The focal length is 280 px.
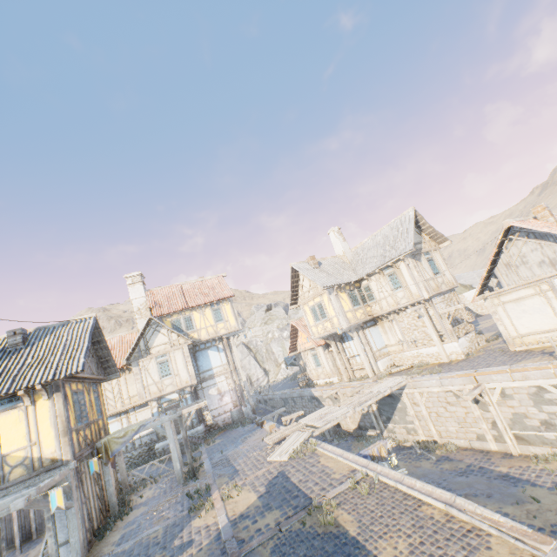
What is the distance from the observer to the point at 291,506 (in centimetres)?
771

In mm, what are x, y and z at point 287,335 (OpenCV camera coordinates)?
(1895, 11821, 57750)

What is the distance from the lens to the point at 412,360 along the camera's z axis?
19.3m

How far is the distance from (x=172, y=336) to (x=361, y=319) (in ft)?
48.2

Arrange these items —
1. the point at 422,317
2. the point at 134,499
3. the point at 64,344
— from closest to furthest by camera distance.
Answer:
the point at 64,344 < the point at 134,499 < the point at 422,317

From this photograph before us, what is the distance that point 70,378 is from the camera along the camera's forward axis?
11297 mm

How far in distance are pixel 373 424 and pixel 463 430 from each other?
602 centimetres

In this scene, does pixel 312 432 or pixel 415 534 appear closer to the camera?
pixel 415 534

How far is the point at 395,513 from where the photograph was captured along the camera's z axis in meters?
6.08

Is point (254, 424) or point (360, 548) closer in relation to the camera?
point (360, 548)

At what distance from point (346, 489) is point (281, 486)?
2487 millimetres

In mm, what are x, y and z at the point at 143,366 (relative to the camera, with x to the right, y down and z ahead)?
(-10121, 6606, 20828)

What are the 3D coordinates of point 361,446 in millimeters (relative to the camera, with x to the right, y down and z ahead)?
(5321, 10780, 17828)

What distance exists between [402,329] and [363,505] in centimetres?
1481

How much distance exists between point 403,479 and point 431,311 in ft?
42.7

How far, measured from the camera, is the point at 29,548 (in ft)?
38.6

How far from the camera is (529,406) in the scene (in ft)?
37.0

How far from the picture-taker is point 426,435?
15422 mm

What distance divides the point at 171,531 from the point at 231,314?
16.5 metres

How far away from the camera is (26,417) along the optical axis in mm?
9898

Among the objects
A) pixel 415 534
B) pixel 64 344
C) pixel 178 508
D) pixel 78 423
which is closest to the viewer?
pixel 415 534

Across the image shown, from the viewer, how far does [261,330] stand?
205 ft

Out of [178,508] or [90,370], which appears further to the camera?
[90,370]
